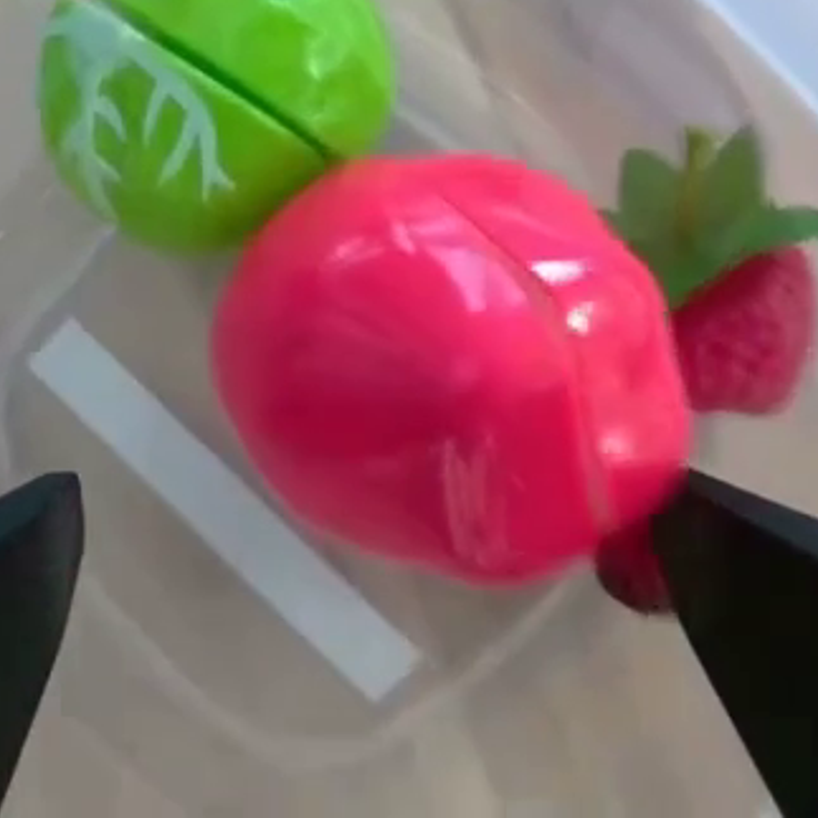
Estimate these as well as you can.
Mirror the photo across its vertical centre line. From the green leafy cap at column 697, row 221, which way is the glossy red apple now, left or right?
Right

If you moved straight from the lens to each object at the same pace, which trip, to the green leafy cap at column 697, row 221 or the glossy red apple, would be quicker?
The glossy red apple

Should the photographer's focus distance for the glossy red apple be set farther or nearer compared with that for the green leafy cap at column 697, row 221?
Nearer

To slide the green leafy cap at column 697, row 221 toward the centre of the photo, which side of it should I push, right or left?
Right

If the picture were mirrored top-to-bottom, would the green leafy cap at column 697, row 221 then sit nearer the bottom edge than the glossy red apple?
Yes

